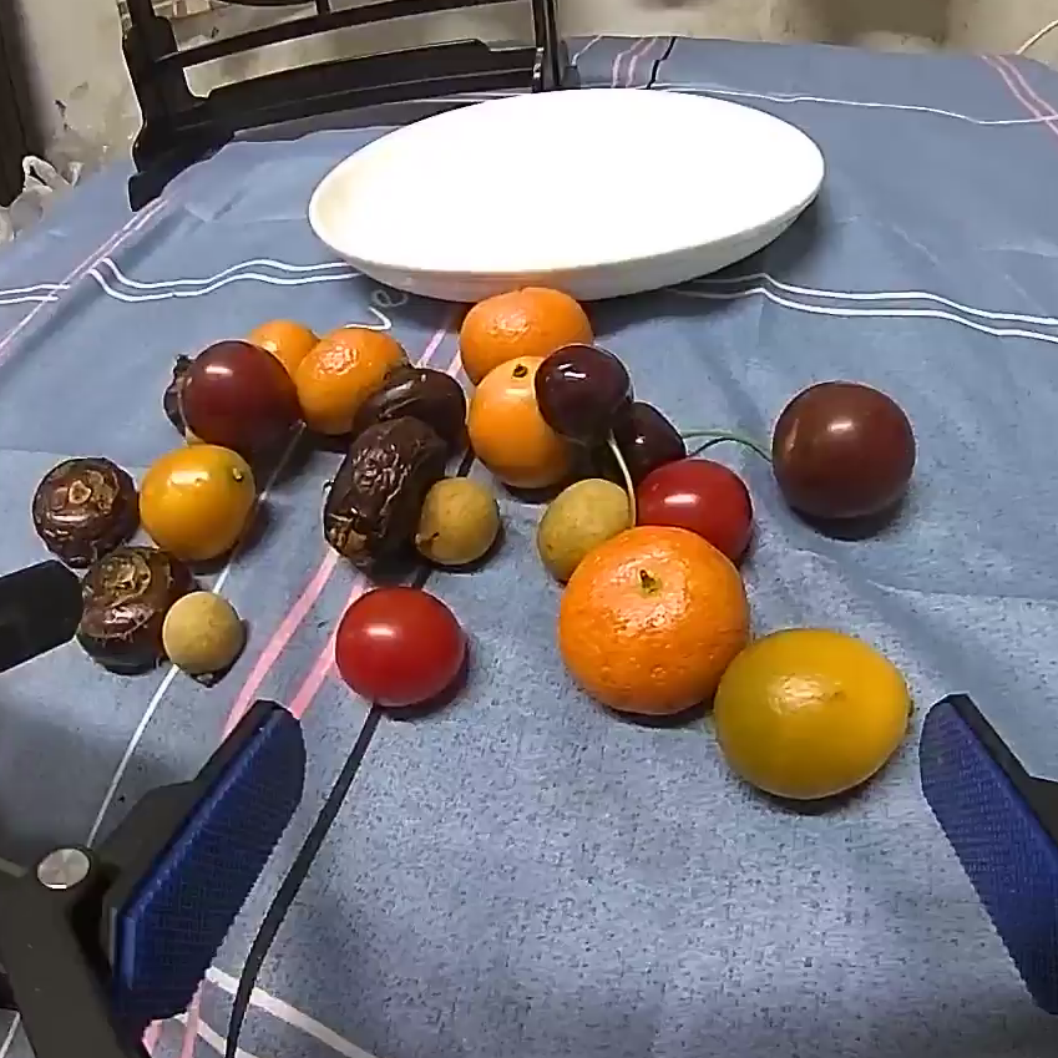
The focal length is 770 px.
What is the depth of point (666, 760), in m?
0.168
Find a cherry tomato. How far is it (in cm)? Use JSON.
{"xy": [399, 644], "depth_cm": 17.2}
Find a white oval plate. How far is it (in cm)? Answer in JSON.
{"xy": [600, 195], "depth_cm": 38.7}
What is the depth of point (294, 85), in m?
0.509
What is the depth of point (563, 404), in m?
0.197
